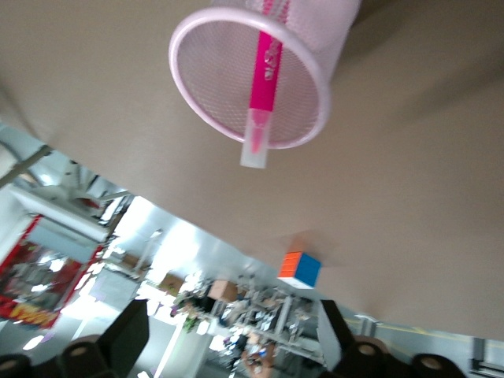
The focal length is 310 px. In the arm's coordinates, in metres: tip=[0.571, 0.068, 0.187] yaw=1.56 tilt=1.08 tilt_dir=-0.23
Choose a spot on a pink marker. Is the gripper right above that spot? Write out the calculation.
Pink marker: at (265, 75)
Going straight down, the gripper lands at: (329, 68)
Error right in the picture ~ -0.024 m
Error up in the picture ~ 0.060 m (measured parallel to the ground, though from here the point appears below the landing spot)
Picture right, in the arm's axes = (cos(yaw), sin(yaw)) = (cos(1.56), sin(1.56)) = (0.011, 1.000)
Picture up, in the arm's axes = (-sin(yaw), cos(yaw)) = (-1.000, 0.011)
Move = error right * picture right + error up * picture up = -0.024 * (0.011, 1.000) + 0.060 * (-1.000, 0.011) = (-0.060, -0.023) m
New position = tip + move = (0.571, 0.068) + (-0.060, -0.023) = (0.511, 0.045) m
Length of the move = sqrt((-0.060)**2 + (-0.023)**2) = 0.064 m
Lined up (within 0.02 m)? 0.064 >= 0.02, so no
